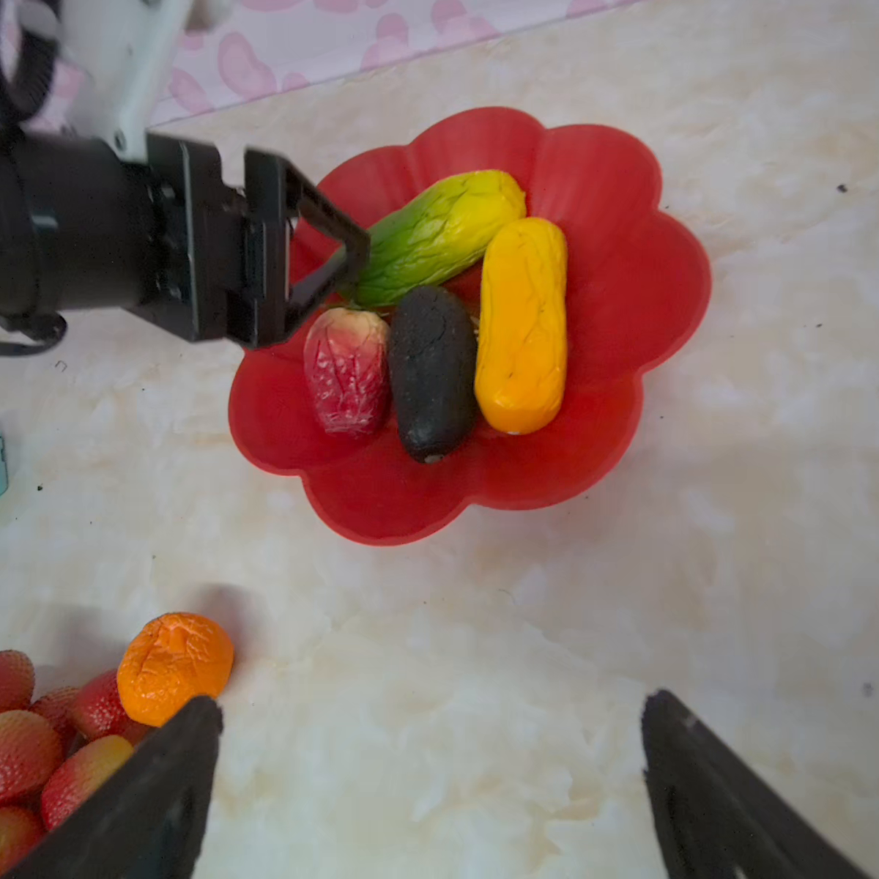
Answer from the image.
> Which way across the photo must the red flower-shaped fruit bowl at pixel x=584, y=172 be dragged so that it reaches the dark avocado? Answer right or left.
left
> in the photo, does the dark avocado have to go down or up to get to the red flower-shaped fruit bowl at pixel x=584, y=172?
up
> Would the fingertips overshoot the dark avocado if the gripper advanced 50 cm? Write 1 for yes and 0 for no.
1
